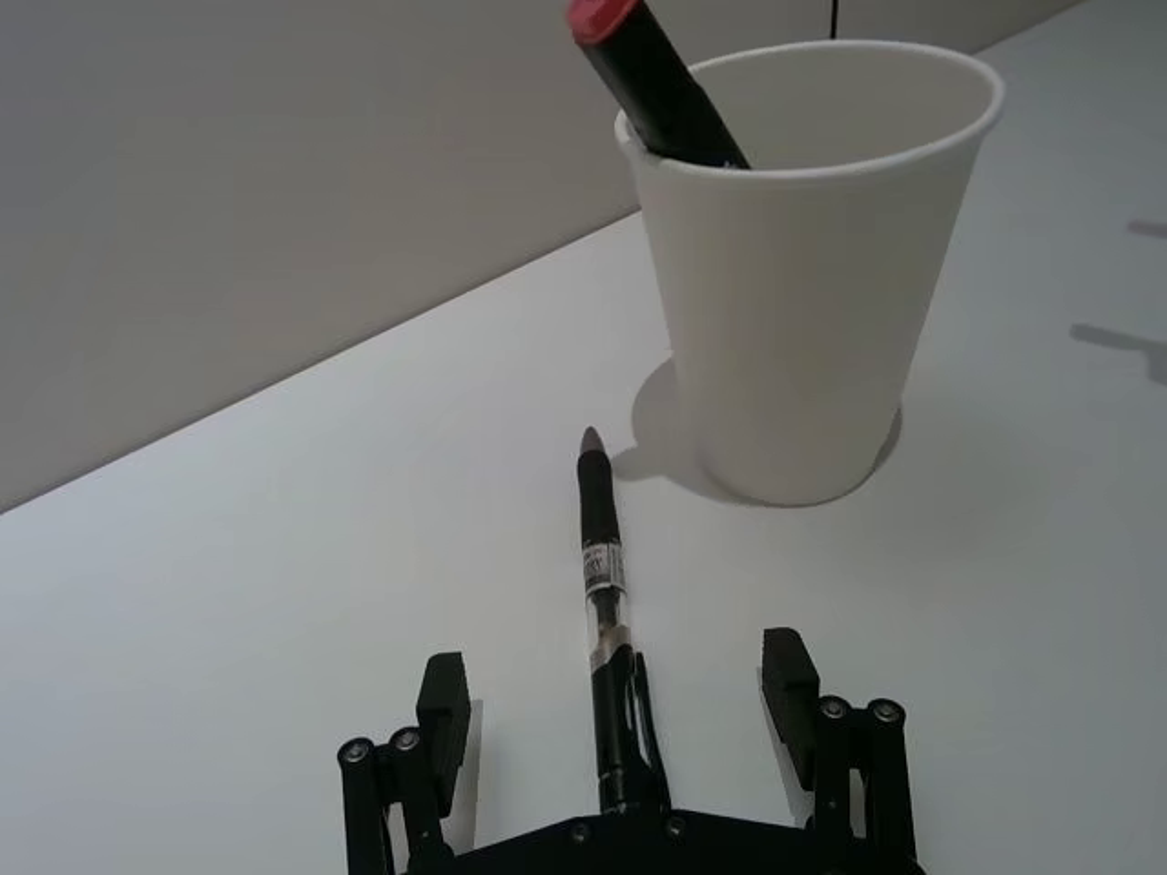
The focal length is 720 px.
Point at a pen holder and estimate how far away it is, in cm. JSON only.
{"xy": [803, 276], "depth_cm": 16.8}
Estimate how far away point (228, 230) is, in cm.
28.7
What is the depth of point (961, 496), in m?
0.240
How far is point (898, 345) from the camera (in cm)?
19.6
